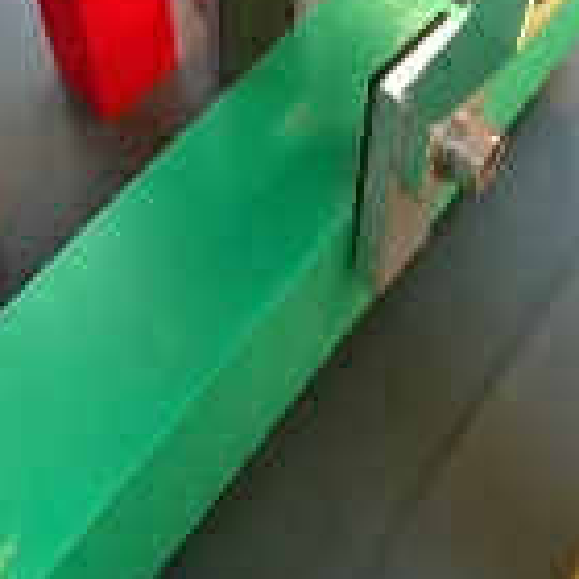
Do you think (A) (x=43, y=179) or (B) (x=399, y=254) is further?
(A) (x=43, y=179)

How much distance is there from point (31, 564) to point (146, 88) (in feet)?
0.448

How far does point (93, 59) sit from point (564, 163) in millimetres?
146

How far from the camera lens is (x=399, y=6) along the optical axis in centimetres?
17.3

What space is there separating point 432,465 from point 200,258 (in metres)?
0.068

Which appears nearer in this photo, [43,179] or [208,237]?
[208,237]

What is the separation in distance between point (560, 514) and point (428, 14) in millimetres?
100

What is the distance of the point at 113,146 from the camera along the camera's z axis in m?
0.204

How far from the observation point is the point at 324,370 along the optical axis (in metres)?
0.168

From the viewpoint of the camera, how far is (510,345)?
0.173m

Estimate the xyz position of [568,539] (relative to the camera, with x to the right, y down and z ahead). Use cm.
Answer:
(6.4, 4.3, 15.0)

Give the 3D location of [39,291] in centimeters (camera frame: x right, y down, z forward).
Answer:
(-5.1, 0.0, 13.0)

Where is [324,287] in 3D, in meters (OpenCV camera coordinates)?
(0.008, 0.000, 0.146)

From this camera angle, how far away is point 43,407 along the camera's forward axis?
0.120 metres

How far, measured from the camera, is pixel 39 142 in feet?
0.671

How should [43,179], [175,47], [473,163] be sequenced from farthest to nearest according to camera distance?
1. [175,47]
2. [43,179]
3. [473,163]

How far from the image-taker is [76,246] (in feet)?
0.443

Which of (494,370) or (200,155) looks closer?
(200,155)

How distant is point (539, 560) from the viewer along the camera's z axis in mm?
147

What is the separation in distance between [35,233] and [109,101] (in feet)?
0.132

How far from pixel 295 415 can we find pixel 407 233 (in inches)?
1.79

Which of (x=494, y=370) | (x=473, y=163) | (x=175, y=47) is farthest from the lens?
(x=175, y=47)

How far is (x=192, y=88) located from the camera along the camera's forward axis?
21.6 cm
